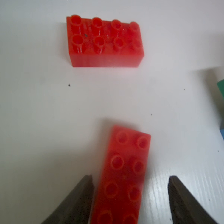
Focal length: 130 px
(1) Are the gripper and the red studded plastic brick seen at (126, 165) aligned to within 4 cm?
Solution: Yes
